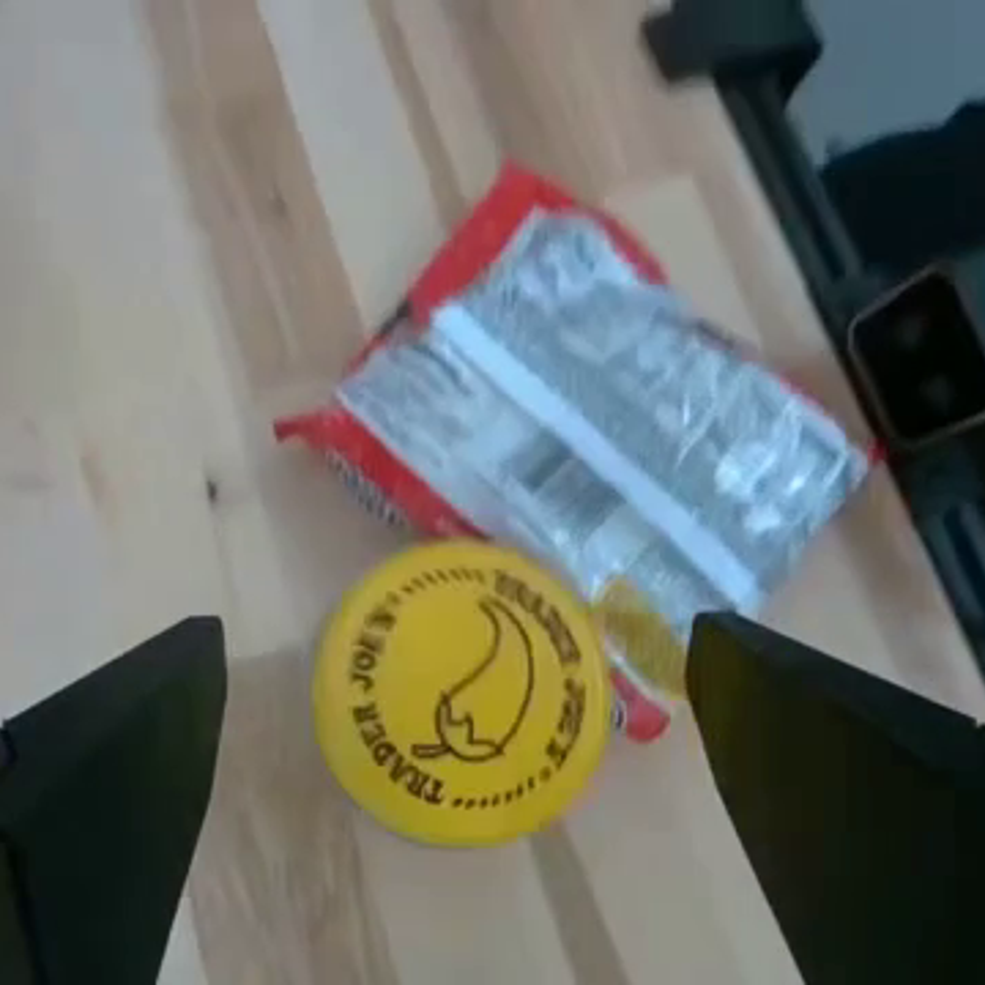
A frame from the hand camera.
Looking at the yellow-lidded spice jar, how wide is it?
a. 3 centimetres
b. 2 centimetres
c. 5 centimetres
Answer: c
Checking: how far is the silver-backed ramen packet from my camera right now?
a. 8 centimetres
b. 13 centimetres
c. 4 centimetres
d. 23 centimetres
Answer: d
